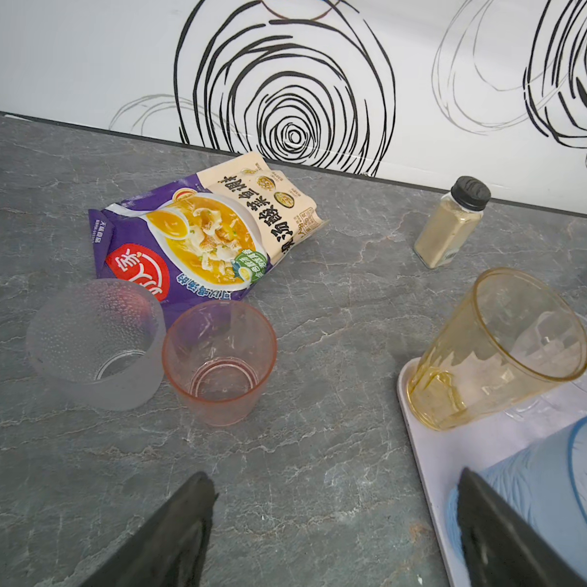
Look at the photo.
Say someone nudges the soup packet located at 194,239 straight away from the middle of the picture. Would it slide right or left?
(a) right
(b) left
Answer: (b) left
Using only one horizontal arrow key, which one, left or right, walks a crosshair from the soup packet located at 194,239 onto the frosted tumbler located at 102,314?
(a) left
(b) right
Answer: (a) left
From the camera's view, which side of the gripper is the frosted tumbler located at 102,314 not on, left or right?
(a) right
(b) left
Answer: (a) right
